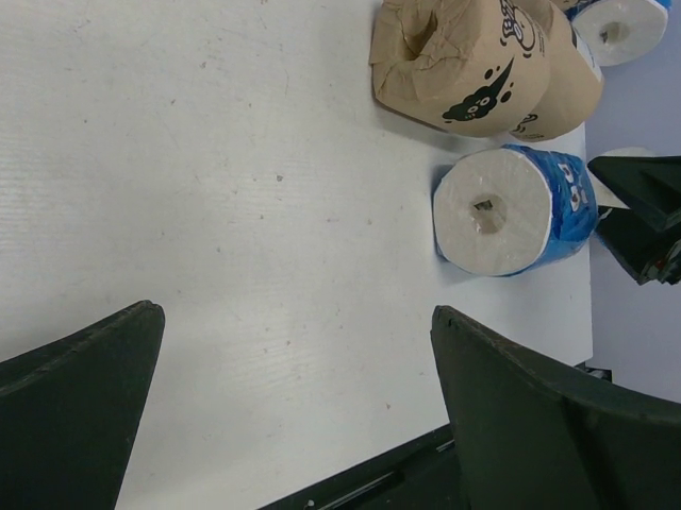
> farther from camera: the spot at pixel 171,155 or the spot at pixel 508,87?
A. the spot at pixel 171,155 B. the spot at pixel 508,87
B
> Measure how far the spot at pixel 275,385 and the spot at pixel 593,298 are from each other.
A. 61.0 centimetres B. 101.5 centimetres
A
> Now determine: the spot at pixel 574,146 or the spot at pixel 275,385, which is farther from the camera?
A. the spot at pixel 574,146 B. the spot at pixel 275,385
A
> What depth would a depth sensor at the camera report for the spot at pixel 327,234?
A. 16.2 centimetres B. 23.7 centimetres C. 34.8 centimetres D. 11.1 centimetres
C
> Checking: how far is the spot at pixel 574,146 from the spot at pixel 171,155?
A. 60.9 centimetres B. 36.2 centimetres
A
